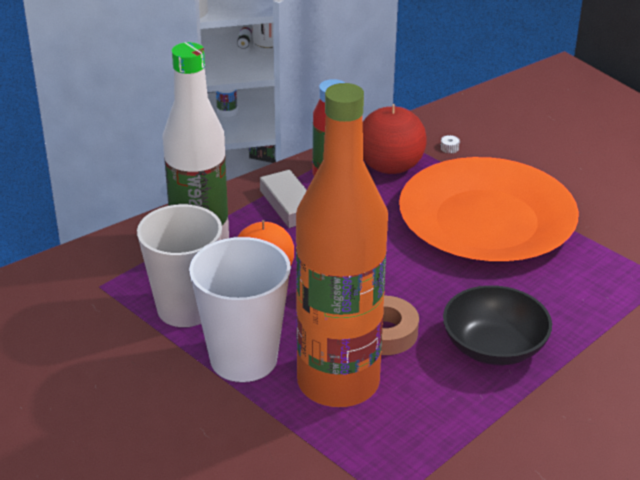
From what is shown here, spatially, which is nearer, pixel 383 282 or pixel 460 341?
pixel 383 282

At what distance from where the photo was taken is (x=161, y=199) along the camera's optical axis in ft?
8.093

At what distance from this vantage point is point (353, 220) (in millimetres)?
984

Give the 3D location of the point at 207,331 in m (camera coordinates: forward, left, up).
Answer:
(1.099, 0.100, -0.082)

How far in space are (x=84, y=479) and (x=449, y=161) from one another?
56.7 cm

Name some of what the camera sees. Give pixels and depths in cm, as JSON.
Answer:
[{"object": "plate", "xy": [488, 209], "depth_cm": 133.5}, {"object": "cup", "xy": [175, 268], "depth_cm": 112.9}]

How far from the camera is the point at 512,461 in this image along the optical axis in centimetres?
105.1

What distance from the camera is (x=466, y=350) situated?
112.1cm

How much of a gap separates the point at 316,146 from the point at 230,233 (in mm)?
144

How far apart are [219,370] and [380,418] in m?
0.155

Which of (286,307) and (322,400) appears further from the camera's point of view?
(286,307)

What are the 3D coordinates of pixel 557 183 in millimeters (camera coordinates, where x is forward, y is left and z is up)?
(1347, -260, 62)

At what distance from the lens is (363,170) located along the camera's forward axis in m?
0.984

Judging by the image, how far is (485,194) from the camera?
1358mm

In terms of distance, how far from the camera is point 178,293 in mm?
1152

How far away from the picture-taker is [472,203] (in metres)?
1.344

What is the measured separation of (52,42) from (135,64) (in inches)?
6.79

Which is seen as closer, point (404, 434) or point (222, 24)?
point (404, 434)
